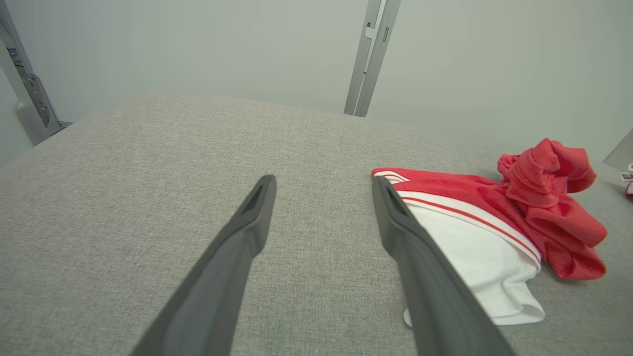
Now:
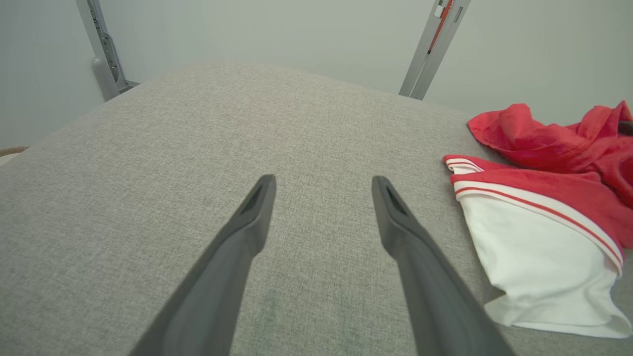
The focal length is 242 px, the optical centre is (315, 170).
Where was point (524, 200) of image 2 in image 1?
[441, 205]
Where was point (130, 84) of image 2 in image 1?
[64, 124]
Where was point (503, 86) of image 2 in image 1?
[434, 96]
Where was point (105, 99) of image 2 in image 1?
[33, 143]
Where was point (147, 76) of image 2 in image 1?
[81, 115]
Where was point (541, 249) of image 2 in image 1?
[459, 250]
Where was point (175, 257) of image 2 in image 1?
[87, 318]
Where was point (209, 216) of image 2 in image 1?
[126, 267]
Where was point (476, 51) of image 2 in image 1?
[406, 66]
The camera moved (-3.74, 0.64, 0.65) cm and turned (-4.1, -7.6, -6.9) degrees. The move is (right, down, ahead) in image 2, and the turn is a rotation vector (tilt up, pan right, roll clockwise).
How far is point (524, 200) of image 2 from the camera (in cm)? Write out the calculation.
Match in image 1: (441, 205)
Lens distortion: too large to triangulate
Depth by eye ≈ 19.5 cm
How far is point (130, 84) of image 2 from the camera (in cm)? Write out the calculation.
Match in image 1: (64, 124)
Lens distortion: too large to triangulate
Depth by eye ≈ 87.8 cm
